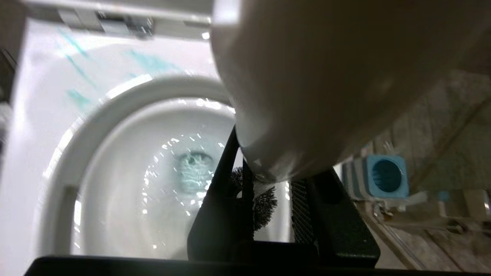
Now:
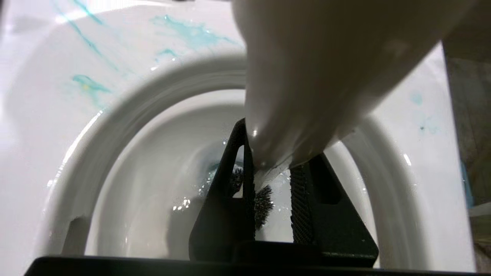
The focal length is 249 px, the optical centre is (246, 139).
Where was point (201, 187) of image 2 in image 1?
[170, 173]
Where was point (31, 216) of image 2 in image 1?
[41, 180]
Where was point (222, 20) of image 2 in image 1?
[171, 52]
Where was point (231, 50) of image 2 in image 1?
[175, 73]
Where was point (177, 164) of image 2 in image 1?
[149, 154]
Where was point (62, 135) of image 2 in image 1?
[60, 130]
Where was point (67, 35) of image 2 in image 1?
[65, 65]
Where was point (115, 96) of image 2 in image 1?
[95, 105]
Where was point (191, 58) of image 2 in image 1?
[148, 79]
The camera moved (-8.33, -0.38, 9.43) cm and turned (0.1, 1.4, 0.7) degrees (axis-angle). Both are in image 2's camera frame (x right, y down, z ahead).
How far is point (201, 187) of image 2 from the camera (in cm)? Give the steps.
Same point in image 1: (170, 173)
Lens distortion: small
With the camera's turn undone = (170, 173) rotated by (-0.1, -1.4, -0.7) degrees = (164, 175)
Parallax in x = 164 - 201 = -37 px
Pixels from centre = 164 - 246 = -82 px
Depth = (focal length * move right - pixels from centre * move ahead) / parallax = (249 * (-8.33) - (-82) * 9.43) / (-37) = (-2074.17 - (-773.26)) / (-37) = -1300.91 / (-37) = 35.2 cm
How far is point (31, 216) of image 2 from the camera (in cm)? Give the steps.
Same point in image 1: (41, 180)
Lens distortion: small
With the camera's turn undone = (41, 180) rotated by (-0.1, -1.4, -0.7) degrees = (31, 184)
Parallax in y = 184 - 216 = -32 px
Pixels from centre = 184 - 139 = 45 px
Depth = (focal length * move down - pixels from centre * move ahead) / parallax = (249 * (-0.38) - 45 * 9.43) / (-32) = (-94.62 - 424.35) / (-32) = -518.97 / (-32) = 16.2 cm
